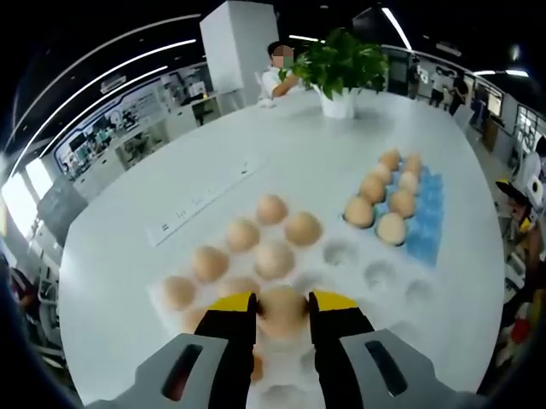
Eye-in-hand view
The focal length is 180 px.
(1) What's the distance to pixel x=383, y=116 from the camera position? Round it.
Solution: About 0.62 m
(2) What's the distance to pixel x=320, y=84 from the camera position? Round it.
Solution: About 0.49 m
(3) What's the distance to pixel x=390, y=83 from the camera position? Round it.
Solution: About 4.04 m
